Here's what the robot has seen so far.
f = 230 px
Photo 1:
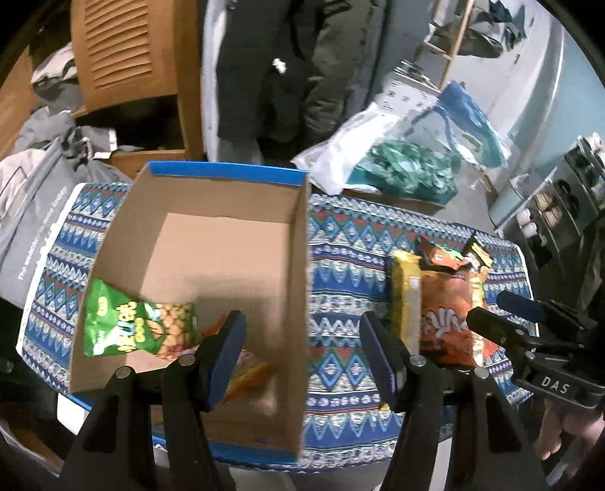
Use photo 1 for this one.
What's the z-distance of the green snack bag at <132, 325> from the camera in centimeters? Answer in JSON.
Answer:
{"result_cm": 18.2}
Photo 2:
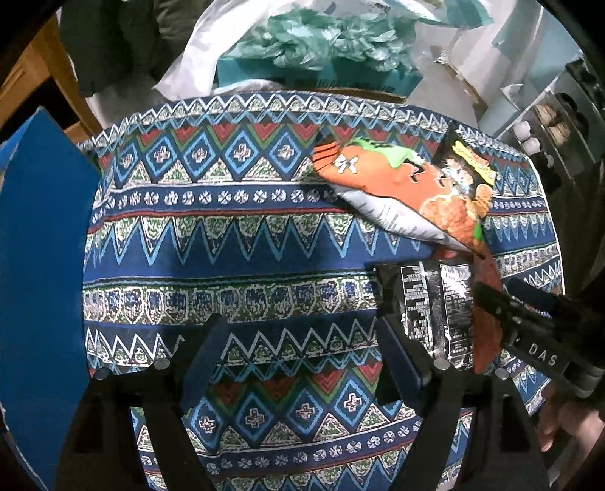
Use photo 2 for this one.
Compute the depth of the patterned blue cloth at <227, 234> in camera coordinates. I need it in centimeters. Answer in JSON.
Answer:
{"result_cm": 16.1}
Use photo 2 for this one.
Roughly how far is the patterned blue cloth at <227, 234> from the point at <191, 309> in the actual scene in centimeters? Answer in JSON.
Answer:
{"result_cm": 5.9}
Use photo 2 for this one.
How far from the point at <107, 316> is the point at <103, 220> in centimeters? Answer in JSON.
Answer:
{"result_cm": 7.7}
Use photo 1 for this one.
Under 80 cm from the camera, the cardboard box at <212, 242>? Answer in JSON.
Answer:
{"result": true}
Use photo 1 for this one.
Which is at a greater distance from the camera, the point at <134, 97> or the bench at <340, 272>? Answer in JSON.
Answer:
{"result": "point at <134, 97>"}
